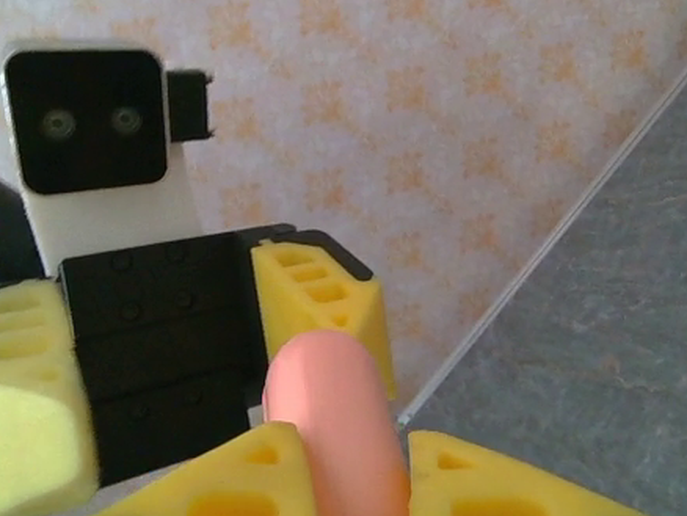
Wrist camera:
### How much distance separates the camera from the spot at pixel (x=267, y=439)? A rough figure will do. Don't use digits.
Nine centimetres

### Can you tell me whether the spot at pixel (x=446, y=444) or the spot at pixel (x=187, y=178) is closer to the camera?
The spot at pixel (x=446, y=444)

### Given 27 centimetres, is the spot at pixel (x=90, y=182) nearer the camera than that? (Y/N)
Y

### I want to know how far the spot at pixel (x=568, y=72) is from the camera. A rough figure will do. Don't use digits.
Seventy centimetres

### I want the one farther from the camera, the spot at pixel (x=204, y=107) or the spot at pixel (x=174, y=3).
The spot at pixel (x=174, y=3)

